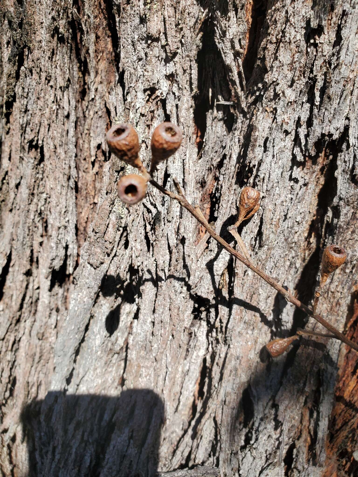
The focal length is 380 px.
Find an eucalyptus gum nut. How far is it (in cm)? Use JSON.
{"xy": [164, 142], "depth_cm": 10.1}
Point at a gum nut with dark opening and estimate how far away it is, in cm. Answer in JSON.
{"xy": [124, 143], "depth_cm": 10.0}
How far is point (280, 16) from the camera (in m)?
0.142
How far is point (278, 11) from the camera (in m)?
0.142
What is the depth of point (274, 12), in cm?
14.3
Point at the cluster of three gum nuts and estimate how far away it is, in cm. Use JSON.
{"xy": [131, 156], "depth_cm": 10.4}
